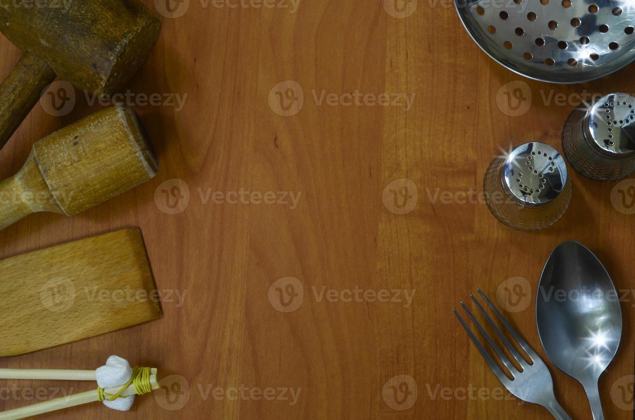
Sanity check: how long is the yellow rubber band at 135,380 really?
1. 2.8cm
2. 1.5cm
-> 1
What's your best estimate of how long the fork tine at 483,351 is?
1. 4.7cm
2. 2.4cm
-> 1
open gripper how much for the stainless steel salt shaker at 528,186?
1. 6.5cm
2. 4.3cm
3. 2.9cm
-> 2
